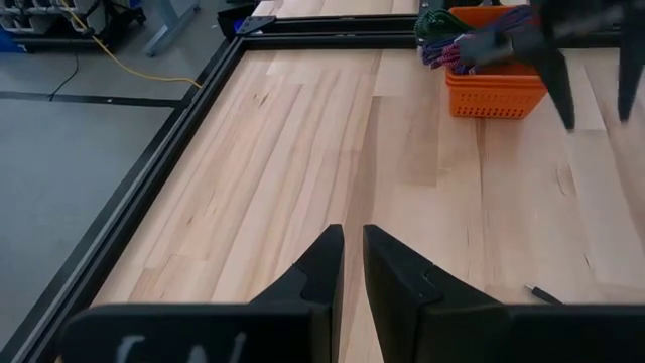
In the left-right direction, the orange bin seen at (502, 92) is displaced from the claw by 18.8 cm to the right.
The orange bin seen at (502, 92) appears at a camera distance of 36.4 cm.
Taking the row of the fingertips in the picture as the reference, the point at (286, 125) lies above it.
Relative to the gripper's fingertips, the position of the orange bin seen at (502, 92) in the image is higher.
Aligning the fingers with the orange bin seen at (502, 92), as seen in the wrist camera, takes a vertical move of 2.9 cm up.
